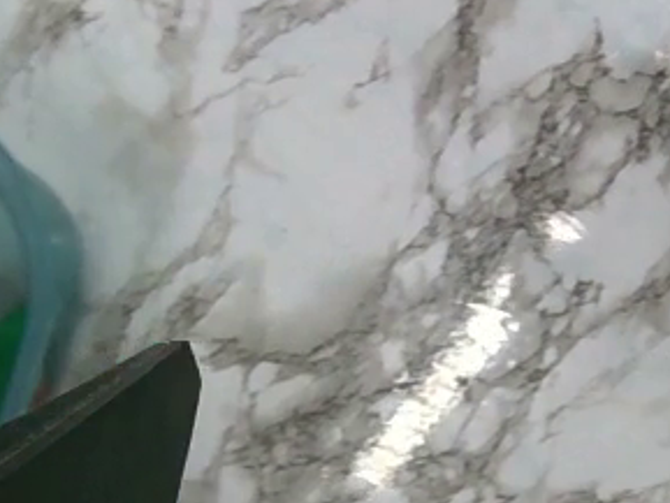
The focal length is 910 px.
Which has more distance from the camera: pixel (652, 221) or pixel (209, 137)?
pixel (209, 137)
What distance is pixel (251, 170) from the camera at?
41.6 cm
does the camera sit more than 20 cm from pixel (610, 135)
yes
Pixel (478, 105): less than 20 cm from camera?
no
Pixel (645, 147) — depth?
36.3 cm
